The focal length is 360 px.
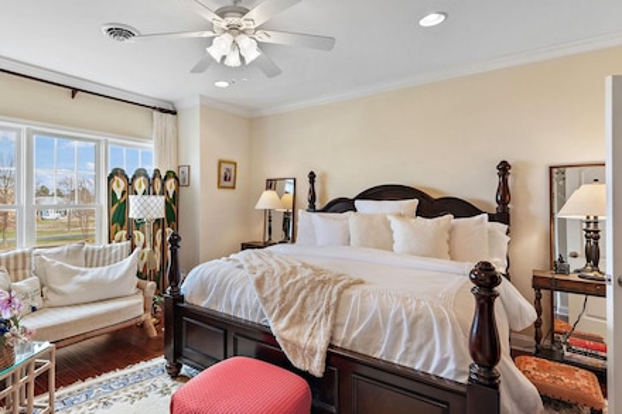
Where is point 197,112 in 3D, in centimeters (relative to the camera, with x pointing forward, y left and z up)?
(446, 149, 122)

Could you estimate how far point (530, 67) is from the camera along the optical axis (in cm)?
355

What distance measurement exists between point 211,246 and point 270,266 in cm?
235

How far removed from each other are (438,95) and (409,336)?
2.89 metres

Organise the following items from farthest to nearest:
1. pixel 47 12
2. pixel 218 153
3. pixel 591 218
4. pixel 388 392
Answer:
pixel 218 153
pixel 591 218
pixel 47 12
pixel 388 392

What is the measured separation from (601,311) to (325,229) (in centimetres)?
226

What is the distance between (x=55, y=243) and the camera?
3501 millimetres

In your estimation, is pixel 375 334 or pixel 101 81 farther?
pixel 101 81

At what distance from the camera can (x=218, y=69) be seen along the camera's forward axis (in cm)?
358

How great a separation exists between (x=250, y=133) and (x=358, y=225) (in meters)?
2.50

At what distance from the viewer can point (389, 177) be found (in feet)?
14.0

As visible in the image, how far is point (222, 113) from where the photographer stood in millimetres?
4789

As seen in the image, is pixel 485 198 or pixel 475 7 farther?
pixel 485 198

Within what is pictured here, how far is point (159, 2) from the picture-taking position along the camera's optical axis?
2.19 meters

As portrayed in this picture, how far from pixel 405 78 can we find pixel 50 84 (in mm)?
3749

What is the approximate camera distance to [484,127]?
12.4 feet

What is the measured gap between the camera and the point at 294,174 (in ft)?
16.1

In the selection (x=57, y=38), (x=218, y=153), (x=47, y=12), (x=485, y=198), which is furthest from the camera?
(x=218, y=153)

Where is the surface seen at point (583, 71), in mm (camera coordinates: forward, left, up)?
(3365, -2185, 1121)

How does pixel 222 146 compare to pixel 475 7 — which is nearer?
pixel 475 7

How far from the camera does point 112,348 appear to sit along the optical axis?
10.1ft

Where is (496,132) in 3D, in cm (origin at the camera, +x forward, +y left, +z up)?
(371, -169, 71)

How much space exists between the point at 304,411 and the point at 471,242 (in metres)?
2.15
